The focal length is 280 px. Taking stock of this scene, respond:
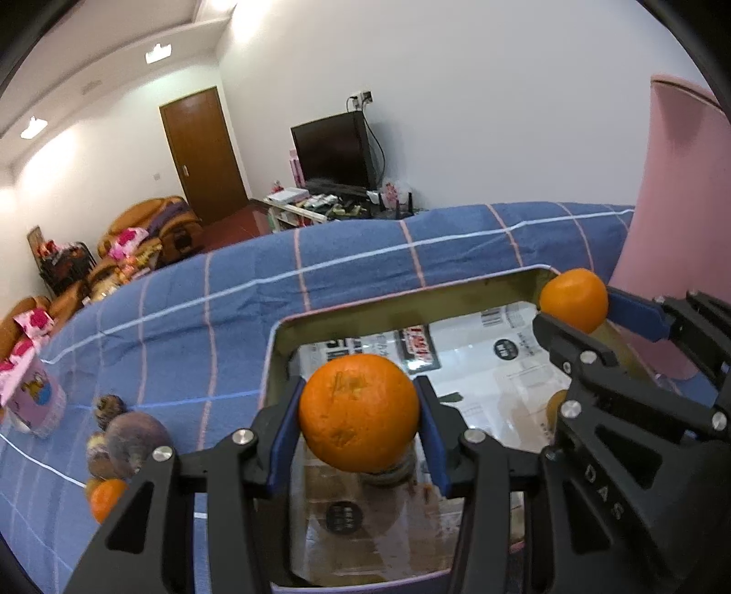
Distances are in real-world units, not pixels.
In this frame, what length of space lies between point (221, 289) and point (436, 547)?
24.1 cm

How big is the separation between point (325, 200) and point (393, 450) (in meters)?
1.70

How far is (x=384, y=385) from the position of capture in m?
0.09

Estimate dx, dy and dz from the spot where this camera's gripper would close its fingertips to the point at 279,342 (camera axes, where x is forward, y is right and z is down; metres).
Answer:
(0.037, -0.048, -0.017)

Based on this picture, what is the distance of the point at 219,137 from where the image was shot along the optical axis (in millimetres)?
3151

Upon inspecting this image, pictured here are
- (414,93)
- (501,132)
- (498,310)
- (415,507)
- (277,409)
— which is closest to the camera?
(277,409)

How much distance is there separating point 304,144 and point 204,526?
1.99 m

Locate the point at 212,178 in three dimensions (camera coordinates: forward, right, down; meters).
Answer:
(3.383, -2.123, -1.975)

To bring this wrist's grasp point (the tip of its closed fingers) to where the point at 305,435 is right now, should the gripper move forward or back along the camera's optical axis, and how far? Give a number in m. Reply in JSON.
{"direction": "back", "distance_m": 0.037}

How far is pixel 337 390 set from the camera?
0.09 m

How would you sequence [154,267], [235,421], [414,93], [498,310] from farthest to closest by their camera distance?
[154,267], [414,93], [498,310], [235,421]

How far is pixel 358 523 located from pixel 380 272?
0.17m

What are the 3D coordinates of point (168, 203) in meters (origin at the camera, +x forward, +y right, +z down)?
(2.799, -2.422, -1.402)

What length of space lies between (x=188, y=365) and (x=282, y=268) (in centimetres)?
11.9

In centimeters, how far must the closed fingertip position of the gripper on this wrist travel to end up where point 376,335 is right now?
6.9

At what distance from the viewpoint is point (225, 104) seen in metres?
2.92

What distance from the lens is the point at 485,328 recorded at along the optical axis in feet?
0.63

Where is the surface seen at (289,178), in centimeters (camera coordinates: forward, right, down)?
(246.0, -65.6, -131.2)

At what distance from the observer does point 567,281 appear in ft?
0.35

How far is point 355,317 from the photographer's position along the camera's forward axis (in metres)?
0.18

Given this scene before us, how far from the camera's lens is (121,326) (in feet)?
0.74

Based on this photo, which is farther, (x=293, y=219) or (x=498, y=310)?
(x=293, y=219)

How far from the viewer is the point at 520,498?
0.10 meters

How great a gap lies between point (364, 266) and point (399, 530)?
18.0 cm

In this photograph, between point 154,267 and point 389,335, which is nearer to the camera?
point 389,335

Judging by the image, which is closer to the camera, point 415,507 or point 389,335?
point 415,507

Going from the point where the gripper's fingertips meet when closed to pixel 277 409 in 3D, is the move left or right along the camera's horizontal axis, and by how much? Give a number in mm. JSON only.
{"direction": "left", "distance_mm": 27}
